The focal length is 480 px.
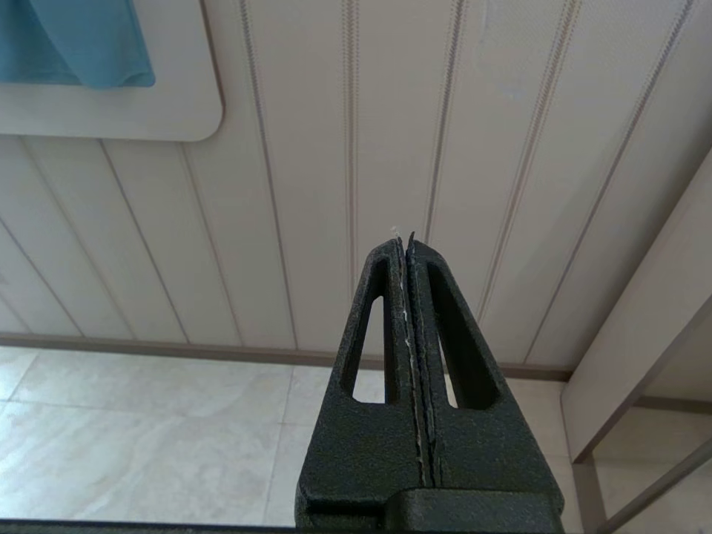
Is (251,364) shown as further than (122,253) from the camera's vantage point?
Yes

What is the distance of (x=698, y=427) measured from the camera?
99.7 cm

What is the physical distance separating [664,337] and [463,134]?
410 millimetres

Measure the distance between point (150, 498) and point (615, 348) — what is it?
0.90 meters

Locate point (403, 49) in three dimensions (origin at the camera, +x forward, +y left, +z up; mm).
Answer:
(605, -59, 272)

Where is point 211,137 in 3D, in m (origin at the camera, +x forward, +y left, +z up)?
(0.711, 0.213, 0.189)

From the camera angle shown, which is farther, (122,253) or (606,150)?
(122,253)

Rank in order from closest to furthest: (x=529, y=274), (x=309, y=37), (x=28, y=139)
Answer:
(x=309, y=37) < (x=28, y=139) < (x=529, y=274)

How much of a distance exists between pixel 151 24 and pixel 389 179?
374 millimetres

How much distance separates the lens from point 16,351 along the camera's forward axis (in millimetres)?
1132

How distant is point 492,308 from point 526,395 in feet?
0.85

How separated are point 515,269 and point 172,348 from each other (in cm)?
76.9

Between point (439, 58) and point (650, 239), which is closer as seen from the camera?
point (439, 58)

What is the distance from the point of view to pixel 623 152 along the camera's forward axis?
0.69m

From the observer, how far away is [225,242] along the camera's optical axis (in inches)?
34.05

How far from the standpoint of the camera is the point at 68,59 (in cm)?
58.0

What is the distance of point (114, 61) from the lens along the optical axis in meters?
0.59

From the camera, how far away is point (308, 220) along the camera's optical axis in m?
0.82

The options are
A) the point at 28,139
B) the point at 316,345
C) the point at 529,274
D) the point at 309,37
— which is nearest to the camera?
the point at 309,37

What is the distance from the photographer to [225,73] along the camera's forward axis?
0.64 metres

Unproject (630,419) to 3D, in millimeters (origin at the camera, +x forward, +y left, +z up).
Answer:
(1015, -589, -327)

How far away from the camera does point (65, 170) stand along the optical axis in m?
0.77

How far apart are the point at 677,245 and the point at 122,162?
0.83 meters
